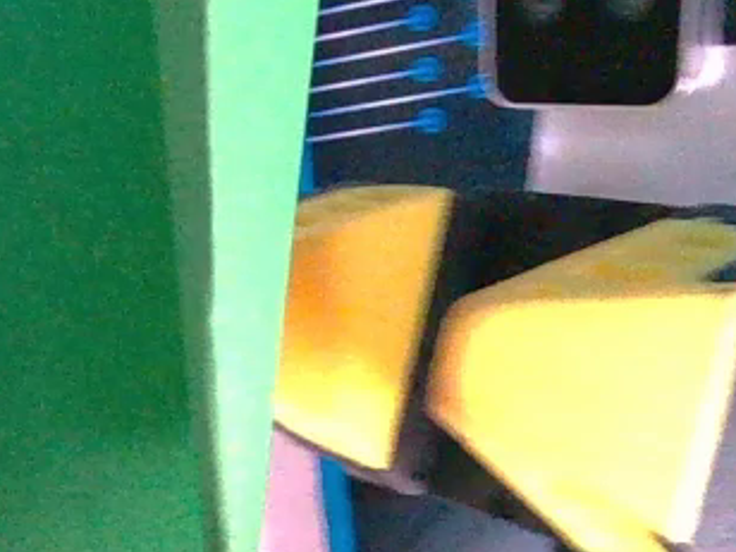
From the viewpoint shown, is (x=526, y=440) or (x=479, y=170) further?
(x=479, y=170)

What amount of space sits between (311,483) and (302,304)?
51.9cm

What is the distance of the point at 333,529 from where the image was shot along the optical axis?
2.259 feet

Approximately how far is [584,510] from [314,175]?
2.007 feet

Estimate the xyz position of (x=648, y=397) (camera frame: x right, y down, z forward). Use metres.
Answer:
(0.034, 0.015, 0.121)

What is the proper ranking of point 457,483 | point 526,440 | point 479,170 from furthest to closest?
1. point 479,170
2. point 457,483
3. point 526,440

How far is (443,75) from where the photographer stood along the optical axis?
0.706 m

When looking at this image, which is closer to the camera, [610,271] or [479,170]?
[610,271]

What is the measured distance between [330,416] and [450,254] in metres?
0.044

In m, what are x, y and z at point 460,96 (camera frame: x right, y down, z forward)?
(0.063, -0.127, 0.705)

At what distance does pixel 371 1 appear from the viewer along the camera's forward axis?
28.07 inches

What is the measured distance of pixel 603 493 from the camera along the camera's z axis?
0.121 meters

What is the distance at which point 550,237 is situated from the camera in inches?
7.70

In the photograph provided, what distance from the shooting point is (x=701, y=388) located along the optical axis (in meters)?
0.121

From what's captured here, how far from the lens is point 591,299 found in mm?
121

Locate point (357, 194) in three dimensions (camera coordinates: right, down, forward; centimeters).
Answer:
(-0.3, -1.6, 19.3)

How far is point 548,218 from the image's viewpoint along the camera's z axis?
197 millimetres

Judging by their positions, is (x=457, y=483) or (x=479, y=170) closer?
(x=457, y=483)

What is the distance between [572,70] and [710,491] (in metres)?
0.102

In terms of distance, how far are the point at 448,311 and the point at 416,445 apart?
28 mm

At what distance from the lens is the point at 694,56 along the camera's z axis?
0.614 ft

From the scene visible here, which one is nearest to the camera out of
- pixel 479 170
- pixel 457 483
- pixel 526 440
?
pixel 526 440
